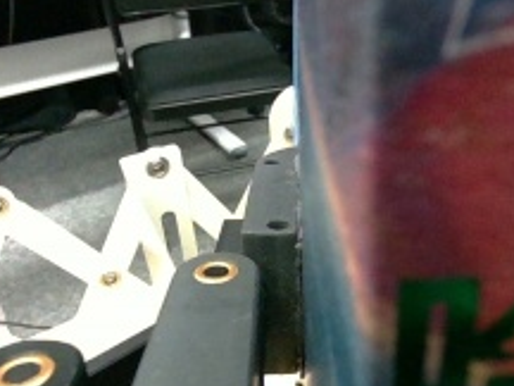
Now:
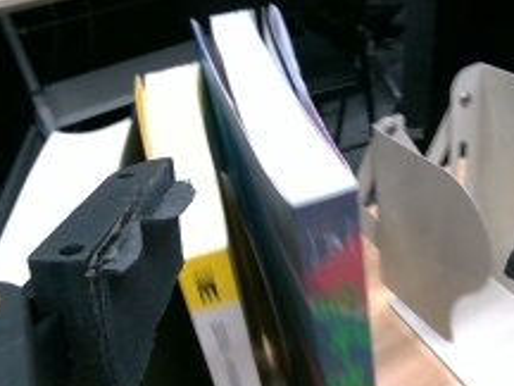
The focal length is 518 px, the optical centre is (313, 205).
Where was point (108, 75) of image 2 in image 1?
[25, 52]
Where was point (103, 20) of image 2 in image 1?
out of view
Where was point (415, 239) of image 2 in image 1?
hidden
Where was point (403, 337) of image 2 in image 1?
out of view
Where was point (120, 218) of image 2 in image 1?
on the gripper
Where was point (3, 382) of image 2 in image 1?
on the gripper
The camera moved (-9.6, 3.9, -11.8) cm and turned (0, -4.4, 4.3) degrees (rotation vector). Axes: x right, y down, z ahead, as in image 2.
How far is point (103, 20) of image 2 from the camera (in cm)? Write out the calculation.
Same point in image 1: out of view, so can't triangulate
Depth by eye ≈ 181.1 cm
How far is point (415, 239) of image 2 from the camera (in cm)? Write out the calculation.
Same point in image 1: hidden, so can't triangulate
Depth by eye ≈ 33.3 cm
